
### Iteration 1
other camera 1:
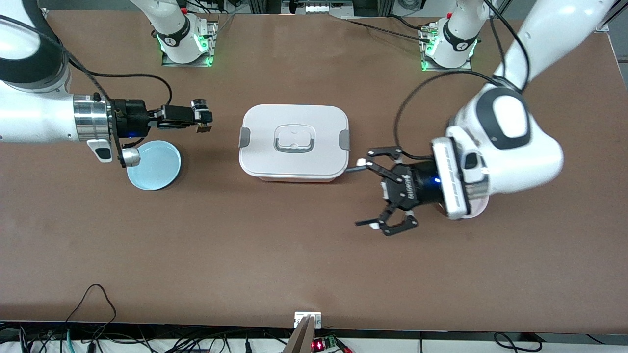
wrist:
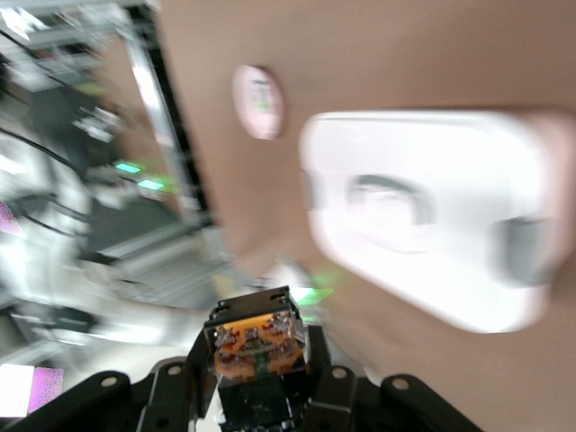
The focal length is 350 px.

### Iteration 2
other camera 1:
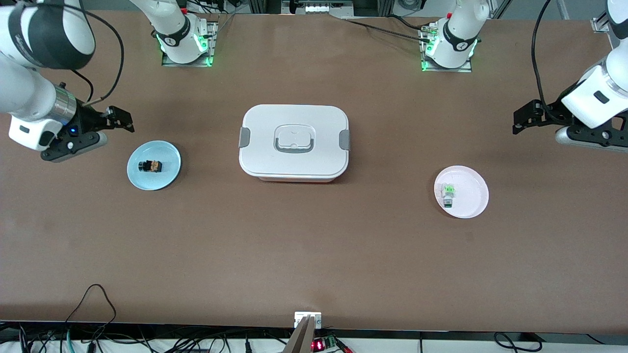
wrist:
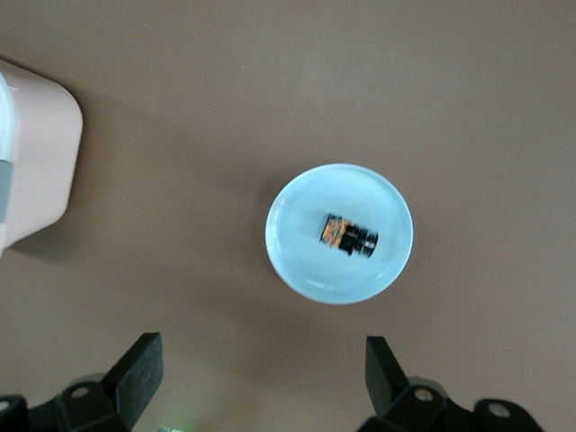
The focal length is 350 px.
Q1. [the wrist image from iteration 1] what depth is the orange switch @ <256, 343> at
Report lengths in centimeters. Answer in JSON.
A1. {"estimate_cm": 12.5}

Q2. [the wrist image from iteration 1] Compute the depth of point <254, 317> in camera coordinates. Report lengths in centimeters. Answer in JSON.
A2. {"estimate_cm": 12.7}

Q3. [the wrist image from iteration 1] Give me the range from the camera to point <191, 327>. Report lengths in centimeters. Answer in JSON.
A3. {"estimate_cm": 95.0}

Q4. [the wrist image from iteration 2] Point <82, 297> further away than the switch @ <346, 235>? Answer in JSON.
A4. {"estimate": true}

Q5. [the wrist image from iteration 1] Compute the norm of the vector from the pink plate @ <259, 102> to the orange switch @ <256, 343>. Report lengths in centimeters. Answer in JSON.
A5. {"estimate_cm": 85.2}

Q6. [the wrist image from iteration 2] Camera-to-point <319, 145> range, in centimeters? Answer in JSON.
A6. {"estimate_cm": 43.1}

